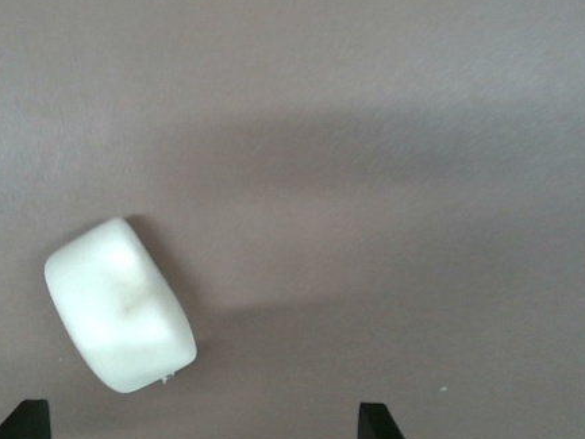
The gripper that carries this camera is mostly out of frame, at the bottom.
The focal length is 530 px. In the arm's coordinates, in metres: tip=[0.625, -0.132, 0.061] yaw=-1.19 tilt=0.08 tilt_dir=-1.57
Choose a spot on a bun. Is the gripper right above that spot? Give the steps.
Bun: at (120, 305)
Going straight down, the gripper lands at: (202, 364)
Offset right in the image ≈ -0.028 m
Offset up in the image ≈ 0.036 m
Image right, in the arm's axes = (cos(yaw), sin(yaw)) = (cos(-1.19), sin(-1.19)) = (0.372, -0.928)
Image up, in the arm's axes = (-sin(yaw), cos(yaw)) = (0.928, 0.372)
Move = offset right * image right + offset up * image up = -0.028 * (0.372, -0.928) + 0.036 * (0.928, 0.372) = (0.023, 0.039) m
Target = tip + move = (0.625, -0.132) + (0.023, 0.039) = (0.648, -0.093) m
Distance to move = sqrt(0.023^2 + 0.039^2) = 0.045 m
Lined up (within 0.02 m)? 0.045 >= 0.02, so no
